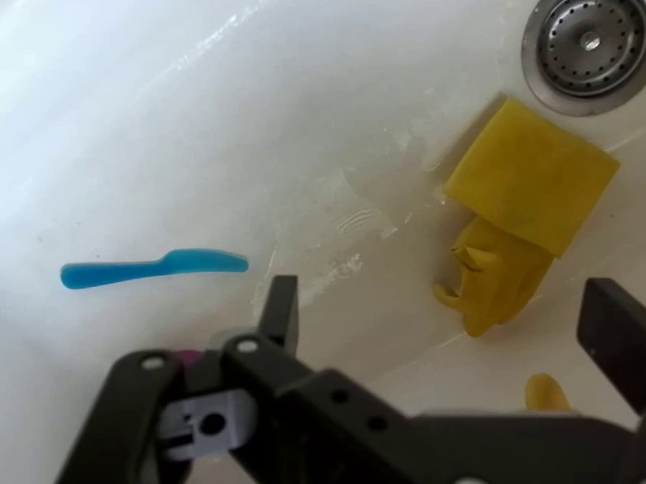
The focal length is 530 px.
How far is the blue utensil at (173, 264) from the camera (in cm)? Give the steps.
Physical size ≈ 17.0 cm
Edge pixels: (61, 276), (242, 257)
Size in pixels = √((242 - 61)² + (276 - 257)²) = 182 px
Distance from the camera = focal length · physical size / size in pixels = 530 · 17.0 / 182 = 49.5 cm
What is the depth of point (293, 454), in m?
0.097
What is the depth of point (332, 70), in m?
0.416
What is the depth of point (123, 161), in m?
0.446
